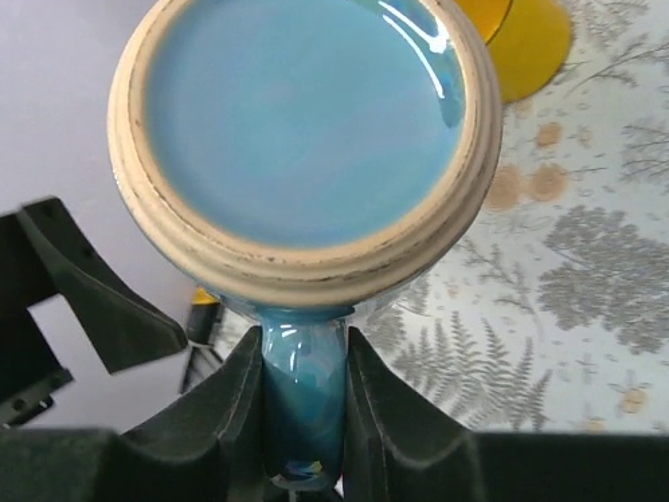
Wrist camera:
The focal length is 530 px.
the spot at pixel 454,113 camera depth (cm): 10.6
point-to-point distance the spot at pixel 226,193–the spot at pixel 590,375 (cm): 34.5
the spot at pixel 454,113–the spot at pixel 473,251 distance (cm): 36.5
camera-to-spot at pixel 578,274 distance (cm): 38.4
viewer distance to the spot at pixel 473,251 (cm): 45.7
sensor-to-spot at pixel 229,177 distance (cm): 10.0
